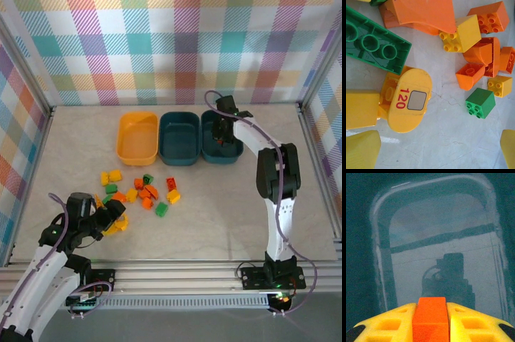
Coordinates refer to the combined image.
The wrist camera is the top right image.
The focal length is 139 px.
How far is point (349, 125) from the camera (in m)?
0.114
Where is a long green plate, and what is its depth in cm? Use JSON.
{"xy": [363, 39], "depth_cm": 10.8}
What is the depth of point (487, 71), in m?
0.227
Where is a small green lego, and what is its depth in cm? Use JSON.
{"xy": [481, 102], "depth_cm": 22.0}
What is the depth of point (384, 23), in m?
0.127
